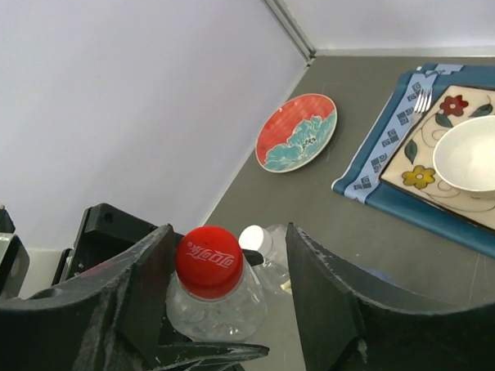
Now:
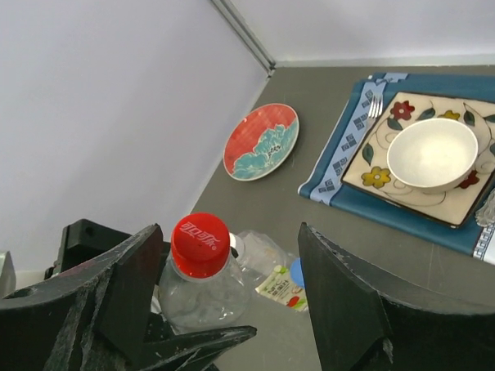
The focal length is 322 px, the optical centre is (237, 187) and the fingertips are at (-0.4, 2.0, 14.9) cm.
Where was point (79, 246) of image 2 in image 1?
[96, 232]
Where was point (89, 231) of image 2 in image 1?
[108, 217]
